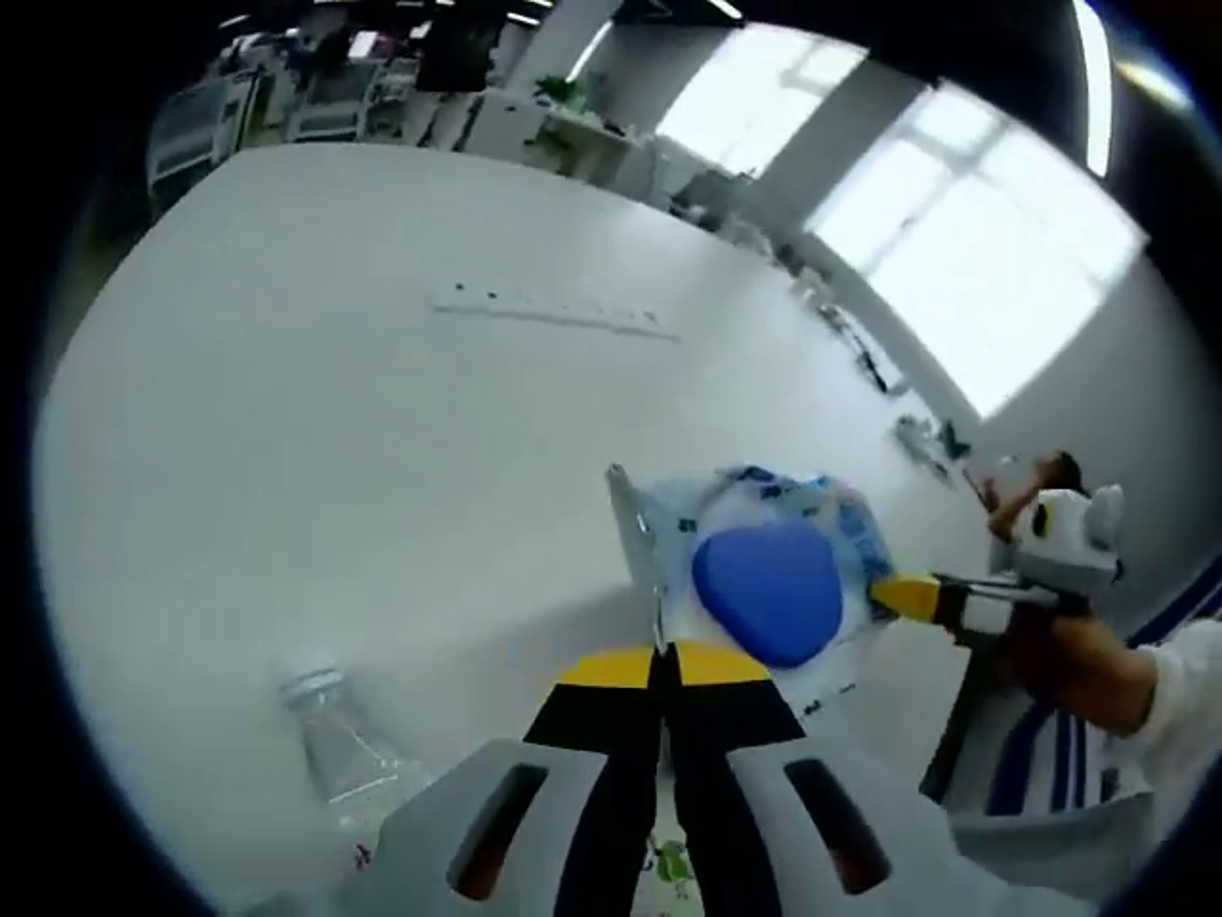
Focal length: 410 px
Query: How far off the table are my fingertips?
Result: 9.2 centimeters
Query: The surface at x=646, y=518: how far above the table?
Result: 9.2 centimeters
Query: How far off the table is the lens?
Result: 20.4 centimeters
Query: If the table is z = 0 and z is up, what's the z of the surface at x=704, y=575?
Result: 8.9 centimeters
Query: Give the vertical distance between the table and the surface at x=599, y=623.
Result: 0.0 centimeters
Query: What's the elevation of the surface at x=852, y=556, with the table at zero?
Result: 8.3 centimeters
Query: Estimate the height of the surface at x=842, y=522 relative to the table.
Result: 8.7 centimeters
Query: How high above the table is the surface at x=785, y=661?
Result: 8.5 centimeters
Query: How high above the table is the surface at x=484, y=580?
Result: 0.0 centimeters
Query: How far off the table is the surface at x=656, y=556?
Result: 9.0 centimeters
